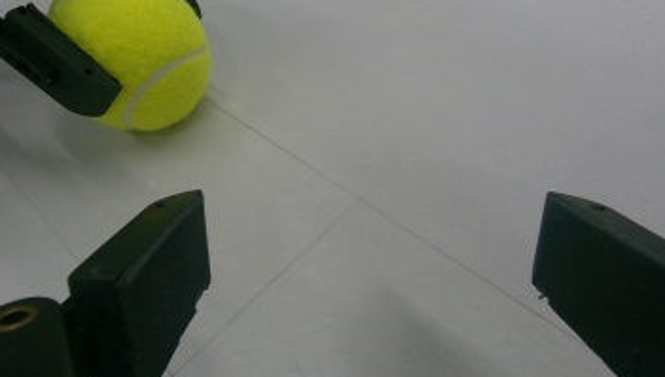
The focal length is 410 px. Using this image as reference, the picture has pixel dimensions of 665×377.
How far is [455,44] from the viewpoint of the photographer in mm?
239

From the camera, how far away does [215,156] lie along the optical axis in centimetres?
18.9

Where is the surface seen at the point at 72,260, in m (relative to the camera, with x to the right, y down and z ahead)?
(-0.099, 0.028, 0.156)

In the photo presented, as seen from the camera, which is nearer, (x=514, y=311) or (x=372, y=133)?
(x=514, y=311)

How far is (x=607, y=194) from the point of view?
0.168 meters

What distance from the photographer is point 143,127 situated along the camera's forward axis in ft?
0.593

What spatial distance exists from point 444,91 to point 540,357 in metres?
0.133

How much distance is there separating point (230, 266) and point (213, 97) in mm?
103

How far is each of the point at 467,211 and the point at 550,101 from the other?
0.280 feet

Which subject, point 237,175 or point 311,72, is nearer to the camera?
point 237,175

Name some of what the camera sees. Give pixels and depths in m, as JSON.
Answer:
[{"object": "ball", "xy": [135, 46], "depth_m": 0.157}]

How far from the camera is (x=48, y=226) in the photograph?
6.59 inches

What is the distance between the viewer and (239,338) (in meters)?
0.135

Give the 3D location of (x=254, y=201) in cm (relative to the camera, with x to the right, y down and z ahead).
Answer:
(-3.2, 0.6, 17.2)

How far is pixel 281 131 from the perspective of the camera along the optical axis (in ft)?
0.650

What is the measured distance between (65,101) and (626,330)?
183 millimetres

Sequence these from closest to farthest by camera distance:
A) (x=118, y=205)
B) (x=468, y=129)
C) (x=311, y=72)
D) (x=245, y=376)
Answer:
(x=245, y=376)
(x=118, y=205)
(x=468, y=129)
(x=311, y=72)

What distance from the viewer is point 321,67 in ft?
0.755
